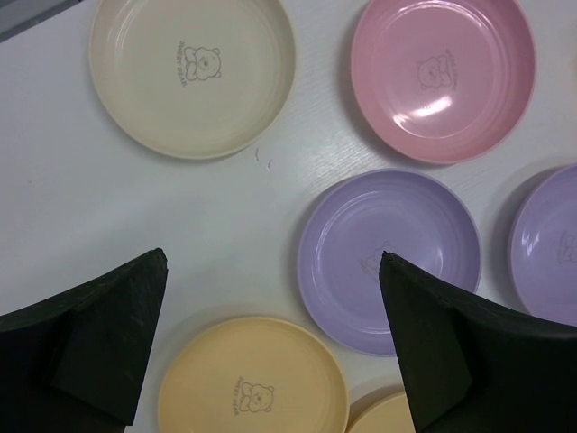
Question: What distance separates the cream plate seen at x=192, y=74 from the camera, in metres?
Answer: around 0.359 m

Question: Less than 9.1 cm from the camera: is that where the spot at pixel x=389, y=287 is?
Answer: no

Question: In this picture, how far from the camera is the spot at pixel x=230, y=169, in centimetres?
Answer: around 37.1 cm

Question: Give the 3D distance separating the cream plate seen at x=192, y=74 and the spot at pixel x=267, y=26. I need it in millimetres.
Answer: around 92 mm

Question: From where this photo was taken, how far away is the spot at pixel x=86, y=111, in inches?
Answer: around 14.0 in

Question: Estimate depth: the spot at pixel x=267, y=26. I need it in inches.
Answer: around 14.3 in

